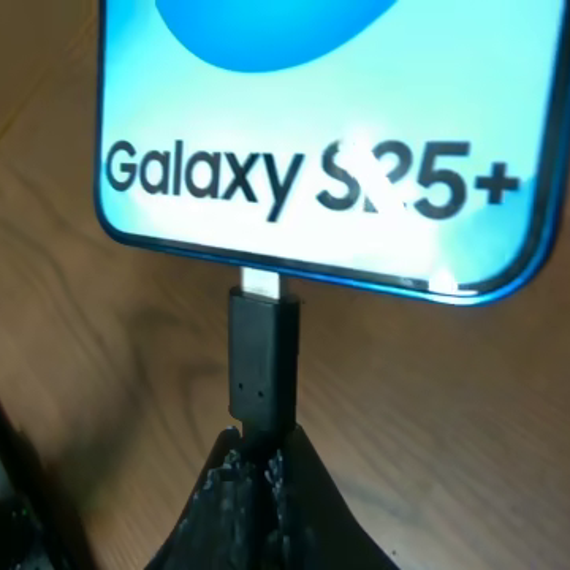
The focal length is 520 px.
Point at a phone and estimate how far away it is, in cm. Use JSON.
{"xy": [338, 133], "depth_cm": 7.0}
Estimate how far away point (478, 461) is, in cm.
27.8
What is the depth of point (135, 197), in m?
0.09
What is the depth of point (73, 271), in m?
0.55
